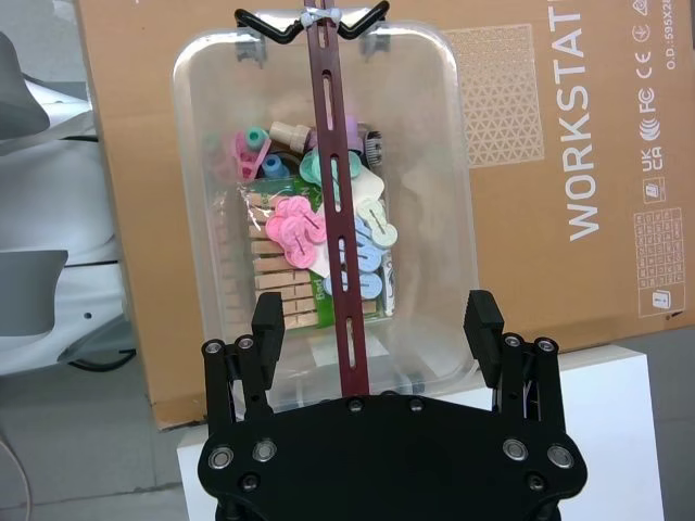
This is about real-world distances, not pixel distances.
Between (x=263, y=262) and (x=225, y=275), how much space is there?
0.290 ft

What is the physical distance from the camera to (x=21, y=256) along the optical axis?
360 mm

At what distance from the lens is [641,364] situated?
466mm

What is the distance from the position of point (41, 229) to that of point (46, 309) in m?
0.165

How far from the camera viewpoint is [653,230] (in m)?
0.496

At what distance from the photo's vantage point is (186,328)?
1.412 feet

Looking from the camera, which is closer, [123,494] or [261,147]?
[261,147]

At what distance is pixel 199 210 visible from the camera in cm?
27.0

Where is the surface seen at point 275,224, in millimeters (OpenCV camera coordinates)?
(-62, -33, 381)

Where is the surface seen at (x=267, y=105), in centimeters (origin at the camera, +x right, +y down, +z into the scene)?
(-7.6, -15.2, 41.6)

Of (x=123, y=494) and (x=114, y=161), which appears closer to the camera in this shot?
(x=114, y=161)

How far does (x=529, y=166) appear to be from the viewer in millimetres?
469

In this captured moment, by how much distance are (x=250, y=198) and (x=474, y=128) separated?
25.1 cm

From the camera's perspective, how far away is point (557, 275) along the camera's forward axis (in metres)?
0.483

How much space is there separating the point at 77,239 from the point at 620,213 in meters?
0.656

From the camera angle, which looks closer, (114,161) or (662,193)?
(114,161)

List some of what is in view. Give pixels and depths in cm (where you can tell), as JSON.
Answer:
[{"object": "rod", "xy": [338, 216]}, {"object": "basket", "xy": [462, 216], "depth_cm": 29.9}]

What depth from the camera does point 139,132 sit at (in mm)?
410
